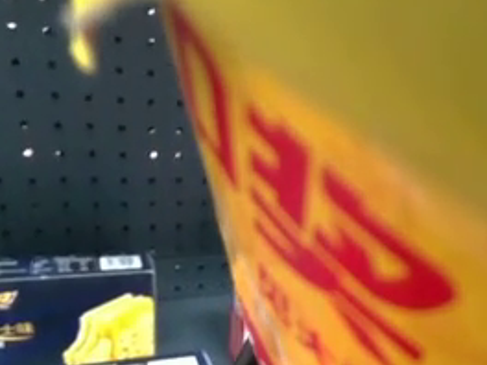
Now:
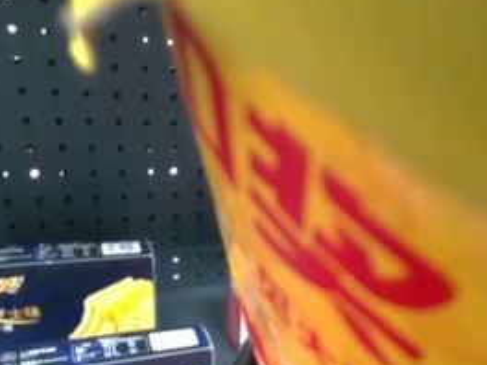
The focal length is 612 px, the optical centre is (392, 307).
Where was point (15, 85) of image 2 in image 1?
[13, 88]
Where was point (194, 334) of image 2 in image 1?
[196, 363]
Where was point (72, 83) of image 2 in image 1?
[73, 86]
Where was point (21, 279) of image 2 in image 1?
[13, 294]
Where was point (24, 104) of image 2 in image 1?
[22, 107]
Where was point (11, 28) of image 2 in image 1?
[11, 25]
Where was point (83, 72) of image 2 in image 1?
[84, 75]
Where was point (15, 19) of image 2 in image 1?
[15, 17]
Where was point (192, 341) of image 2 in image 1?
out of view
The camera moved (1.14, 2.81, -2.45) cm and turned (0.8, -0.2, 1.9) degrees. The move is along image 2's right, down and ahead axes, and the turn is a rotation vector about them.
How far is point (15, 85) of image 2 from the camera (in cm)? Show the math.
In image 1: (13, 88)
Lens distortion: small
With the camera's turn undone = (13, 88) rotated by (-0.8, 0.2, -1.9) degrees = (11, 111)
Parallax in y = 111 - 85 = 26 px
Pixels from centre = 111 - 307 = -196 px
Depth = (focal length * move down - pixels from centre * move ahead) / parallax = (612 * 2.81 - (-196) * (-2.45)) / 26 = (1719.72 - 480.2) / 26 = 1239.52 / 26 = 47.7 cm
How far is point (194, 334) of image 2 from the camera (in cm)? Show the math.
In image 1: (196, 363)
Lens distortion: small
With the camera's turn undone = (196, 363) rotated by (-0.8, 0.2, -1.9) degrees = (200, 378)
Parallax in y = 378 - 334 = 44 px
Pixels from centre = 378 - 307 = 71 px
Depth = (focal length * move down - pixels from centre * move ahead) / parallax = (612 * 2.81 - 71 * (-2.45)) / 44 = (1719.72 - (-173.95)) / 44 = 1893.67 / 44 = 43.0 cm
